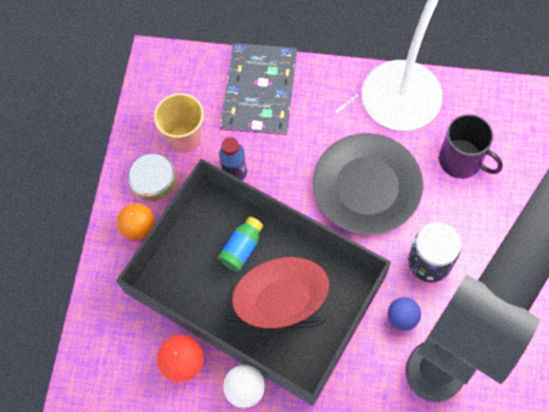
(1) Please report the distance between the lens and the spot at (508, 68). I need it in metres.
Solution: 2.27 m.
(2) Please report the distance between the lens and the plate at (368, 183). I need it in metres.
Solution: 1.48 m.
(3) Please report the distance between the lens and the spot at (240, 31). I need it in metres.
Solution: 2.34 m.
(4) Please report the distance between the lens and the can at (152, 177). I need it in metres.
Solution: 1.46 m.
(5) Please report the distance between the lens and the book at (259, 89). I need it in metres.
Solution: 1.55 m.
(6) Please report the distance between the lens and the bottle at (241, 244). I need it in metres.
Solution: 1.40 m.
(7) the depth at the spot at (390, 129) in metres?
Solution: 1.51 m.
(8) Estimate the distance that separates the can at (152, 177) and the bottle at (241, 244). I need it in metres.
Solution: 0.21 m.
